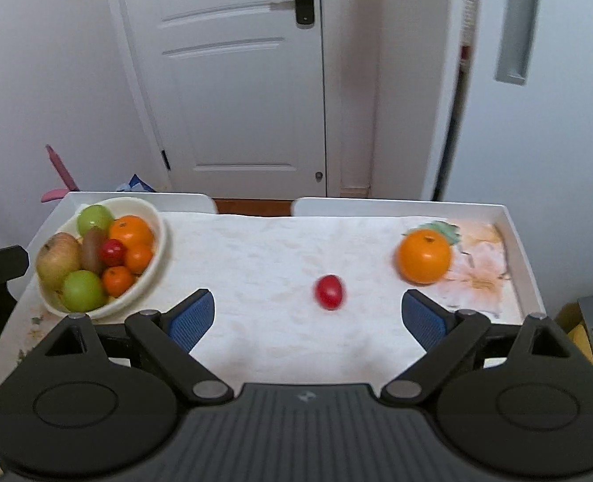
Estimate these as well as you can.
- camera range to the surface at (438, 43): 32 centimeters.
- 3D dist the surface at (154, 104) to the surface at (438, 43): 125 centimeters.
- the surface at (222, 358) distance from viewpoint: 30 centimeters.
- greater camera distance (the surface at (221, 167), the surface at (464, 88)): The surface at (221, 167).
